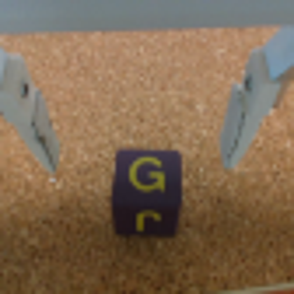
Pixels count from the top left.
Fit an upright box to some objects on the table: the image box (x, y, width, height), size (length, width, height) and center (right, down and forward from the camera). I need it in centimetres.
dark purple cube: [112, 150, 70, 84], [3.5, 3.4, 3.6], [0.0, 2.7, 20.2] cm

